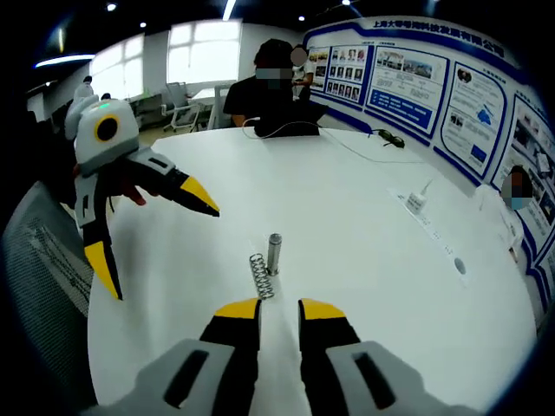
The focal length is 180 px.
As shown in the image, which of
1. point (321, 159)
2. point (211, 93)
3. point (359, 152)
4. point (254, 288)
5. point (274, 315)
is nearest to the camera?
point (274, 315)

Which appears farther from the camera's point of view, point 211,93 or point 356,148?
point 211,93

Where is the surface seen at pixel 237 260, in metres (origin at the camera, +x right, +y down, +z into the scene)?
(-0.051, 0.054, 0.204)

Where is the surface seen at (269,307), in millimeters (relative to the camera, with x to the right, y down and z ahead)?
(-12, 94, 166)

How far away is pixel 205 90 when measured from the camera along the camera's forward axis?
7.682ft

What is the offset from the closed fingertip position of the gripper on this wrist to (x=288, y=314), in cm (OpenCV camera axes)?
(0.3, 3.8, 3.7)

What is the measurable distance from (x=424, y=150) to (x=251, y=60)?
401.2 cm

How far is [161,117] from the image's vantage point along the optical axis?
293.4 cm

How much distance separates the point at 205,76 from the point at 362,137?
4.169 m

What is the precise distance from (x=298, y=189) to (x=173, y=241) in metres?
0.225

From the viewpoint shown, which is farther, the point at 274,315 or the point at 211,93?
the point at 211,93

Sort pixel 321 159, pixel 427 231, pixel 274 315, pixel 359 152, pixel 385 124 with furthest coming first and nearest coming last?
pixel 385 124
pixel 359 152
pixel 321 159
pixel 427 231
pixel 274 315

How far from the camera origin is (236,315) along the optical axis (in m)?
0.078

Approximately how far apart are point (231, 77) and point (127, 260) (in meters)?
4.567

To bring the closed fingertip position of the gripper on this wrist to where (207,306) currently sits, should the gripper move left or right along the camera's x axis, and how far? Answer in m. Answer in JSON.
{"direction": "left", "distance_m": 0.078}

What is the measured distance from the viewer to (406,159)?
60.1 cm

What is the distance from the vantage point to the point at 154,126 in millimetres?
3005

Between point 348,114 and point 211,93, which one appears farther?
point 348,114

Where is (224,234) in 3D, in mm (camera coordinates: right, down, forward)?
(-75, 27, 230)

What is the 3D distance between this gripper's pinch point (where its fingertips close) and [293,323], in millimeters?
55

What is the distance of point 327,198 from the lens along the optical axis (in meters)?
0.316

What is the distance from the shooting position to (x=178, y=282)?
0.553 ft

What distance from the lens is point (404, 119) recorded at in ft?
5.401

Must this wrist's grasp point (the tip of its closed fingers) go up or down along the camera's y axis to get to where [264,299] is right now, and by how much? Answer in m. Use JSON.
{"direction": "down", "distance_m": 0.026}

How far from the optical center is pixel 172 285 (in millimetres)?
164

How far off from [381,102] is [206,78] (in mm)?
3653

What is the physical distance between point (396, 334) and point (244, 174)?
0.359 meters
